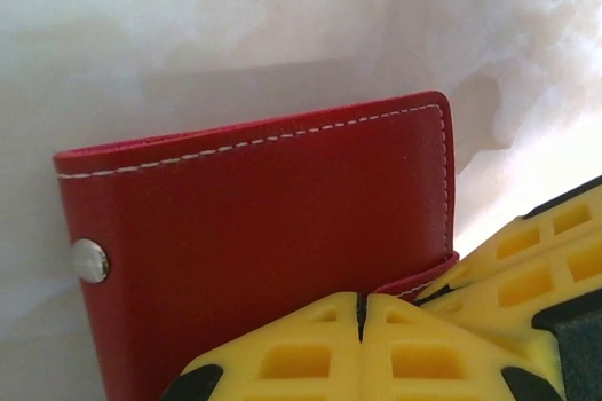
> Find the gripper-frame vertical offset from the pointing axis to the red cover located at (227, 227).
Just 2.8 cm up.
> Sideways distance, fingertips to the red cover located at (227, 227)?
Maybe 2.3 cm to the left.
